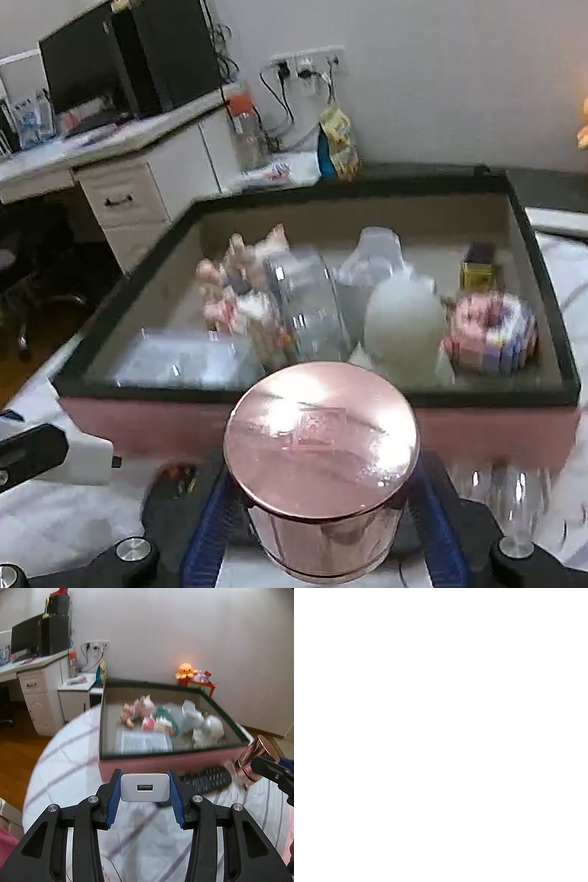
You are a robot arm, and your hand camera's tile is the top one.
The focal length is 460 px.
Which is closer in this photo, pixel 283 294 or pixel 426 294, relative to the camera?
pixel 426 294

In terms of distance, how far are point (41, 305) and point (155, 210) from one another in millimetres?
1136

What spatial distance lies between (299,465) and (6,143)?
8.810 ft

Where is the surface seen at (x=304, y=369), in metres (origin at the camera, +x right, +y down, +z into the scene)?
(0.003, 0.019, 0.116)

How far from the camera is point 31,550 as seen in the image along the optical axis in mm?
207

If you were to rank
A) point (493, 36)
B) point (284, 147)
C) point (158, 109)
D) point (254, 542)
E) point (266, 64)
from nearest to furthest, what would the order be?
point (254, 542) → point (493, 36) → point (158, 109) → point (266, 64) → point (284, 147)

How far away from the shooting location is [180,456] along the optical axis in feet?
0.803

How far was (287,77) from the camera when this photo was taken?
1369 mm

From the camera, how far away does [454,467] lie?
191 mm

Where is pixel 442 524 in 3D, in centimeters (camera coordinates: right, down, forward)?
(2.8, 4.4, 7.8)

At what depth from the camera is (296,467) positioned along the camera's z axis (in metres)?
0.096

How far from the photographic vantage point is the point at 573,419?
0.162 m

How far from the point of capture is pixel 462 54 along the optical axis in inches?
43.73

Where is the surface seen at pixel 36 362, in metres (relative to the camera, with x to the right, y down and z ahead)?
(-1.071, 0.254, 1.685)

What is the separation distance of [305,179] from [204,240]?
0.930 meters

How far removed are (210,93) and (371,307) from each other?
1338 millimetres

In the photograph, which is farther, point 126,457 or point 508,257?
point 508,257

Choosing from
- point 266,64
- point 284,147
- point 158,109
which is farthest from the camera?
point 284,147

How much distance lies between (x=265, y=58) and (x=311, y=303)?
1.356m

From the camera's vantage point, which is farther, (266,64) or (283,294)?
(266,64)

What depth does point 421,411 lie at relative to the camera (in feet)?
0.585

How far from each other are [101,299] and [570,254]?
1.947 m

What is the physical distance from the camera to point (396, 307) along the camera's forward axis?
8.20 inches
